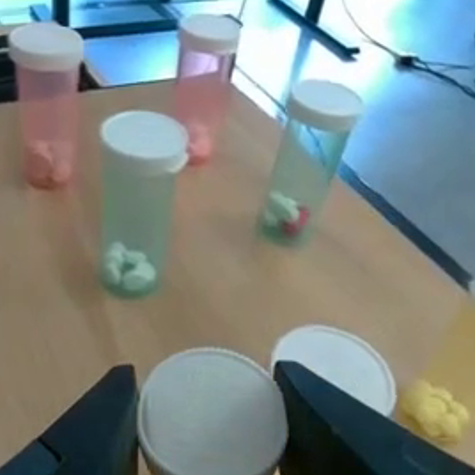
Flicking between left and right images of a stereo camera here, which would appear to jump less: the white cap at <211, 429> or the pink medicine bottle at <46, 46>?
the pink medicine bottle
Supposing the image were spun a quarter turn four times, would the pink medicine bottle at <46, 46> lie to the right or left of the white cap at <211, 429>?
left
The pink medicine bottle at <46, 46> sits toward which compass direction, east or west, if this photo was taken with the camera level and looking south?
east
